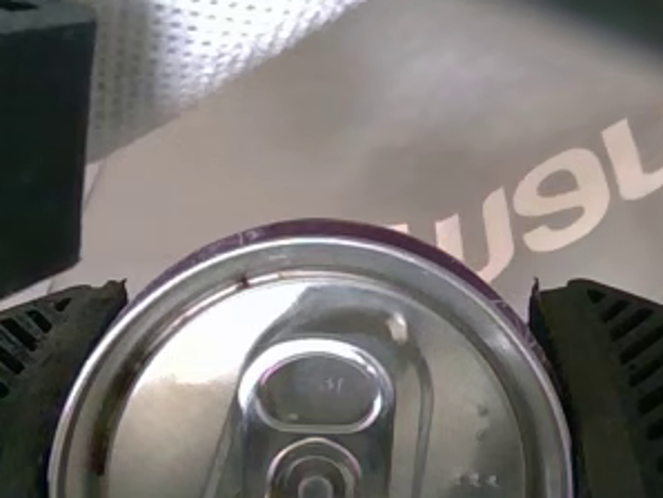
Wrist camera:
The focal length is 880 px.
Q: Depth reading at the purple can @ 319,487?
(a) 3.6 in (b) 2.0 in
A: (a) 3.6 in
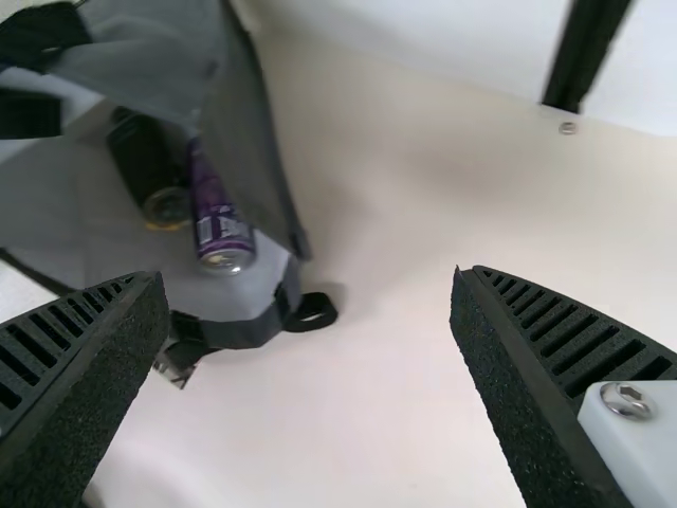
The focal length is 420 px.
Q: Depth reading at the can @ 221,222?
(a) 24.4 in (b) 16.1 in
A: (b) 16.1 in
